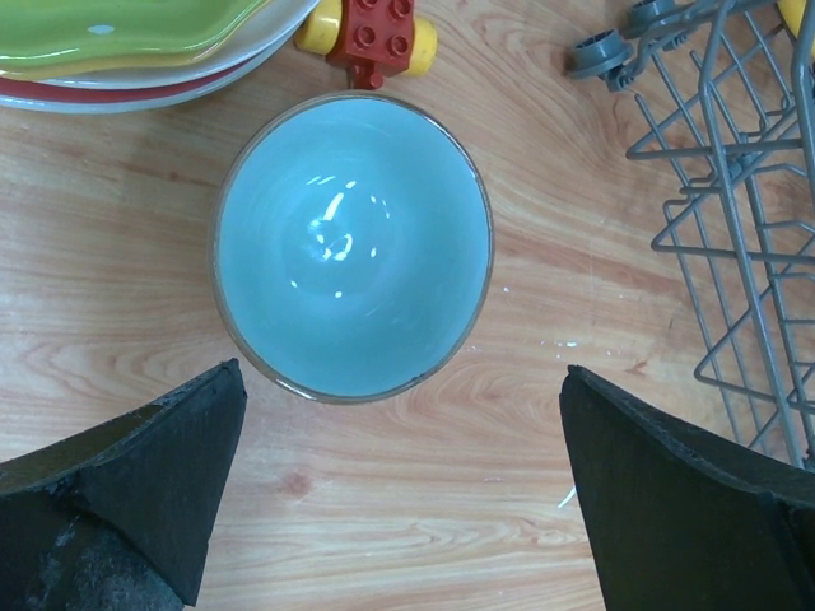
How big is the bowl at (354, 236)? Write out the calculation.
Physical size ≈ 11.6 cm
Opposite edges: (352, 93), (352, 401)
Apparent size = 401 − 93 = 308 px
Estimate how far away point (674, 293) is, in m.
0.411
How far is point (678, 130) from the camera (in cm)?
38.7
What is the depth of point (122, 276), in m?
0.226
